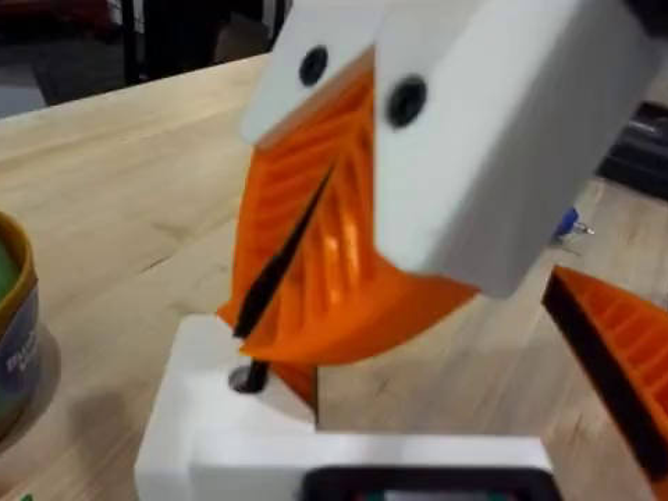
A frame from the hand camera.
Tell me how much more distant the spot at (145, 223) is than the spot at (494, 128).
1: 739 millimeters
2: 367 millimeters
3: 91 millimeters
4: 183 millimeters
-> 2: 367 millimeters
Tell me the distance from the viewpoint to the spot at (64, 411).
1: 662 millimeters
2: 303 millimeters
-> 2: 303 millimeters
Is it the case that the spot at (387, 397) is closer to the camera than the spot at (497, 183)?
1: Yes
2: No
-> 2: No
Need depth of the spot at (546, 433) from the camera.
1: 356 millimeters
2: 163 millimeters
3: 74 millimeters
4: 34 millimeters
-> 1: 356 millimeters
